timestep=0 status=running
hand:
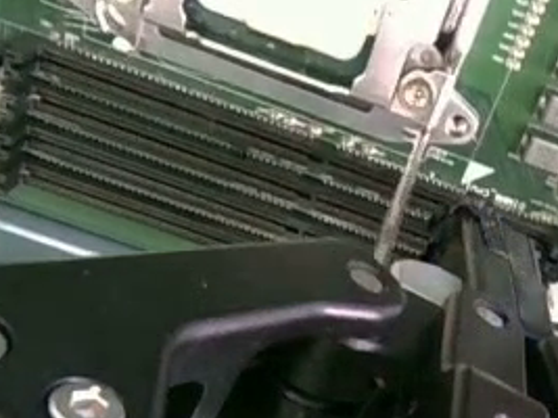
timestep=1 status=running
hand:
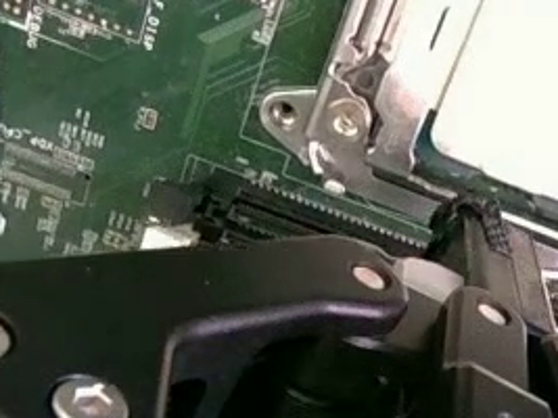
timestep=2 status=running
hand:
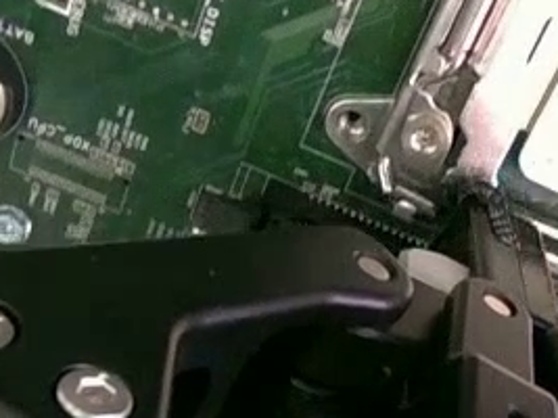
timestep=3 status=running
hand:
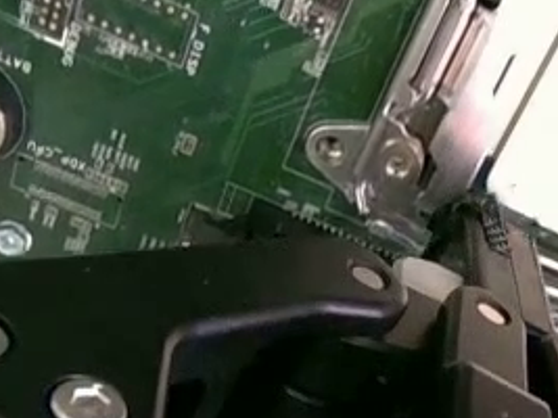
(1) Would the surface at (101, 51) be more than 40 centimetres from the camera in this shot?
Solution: no
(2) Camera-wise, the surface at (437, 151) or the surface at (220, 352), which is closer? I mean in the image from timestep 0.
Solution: the surface at (220, 352)
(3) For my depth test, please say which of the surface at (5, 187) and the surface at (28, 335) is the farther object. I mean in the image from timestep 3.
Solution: the surface at (5, 187)
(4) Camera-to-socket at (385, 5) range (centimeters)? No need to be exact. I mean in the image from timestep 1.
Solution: 16 centimetres
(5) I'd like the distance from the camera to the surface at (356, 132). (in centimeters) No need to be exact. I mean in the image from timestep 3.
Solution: 16 centimetres
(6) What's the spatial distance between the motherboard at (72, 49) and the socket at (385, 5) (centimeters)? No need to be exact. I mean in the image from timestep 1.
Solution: 6 centimetres
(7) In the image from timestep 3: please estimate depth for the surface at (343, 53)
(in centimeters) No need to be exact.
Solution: 15 centimetres
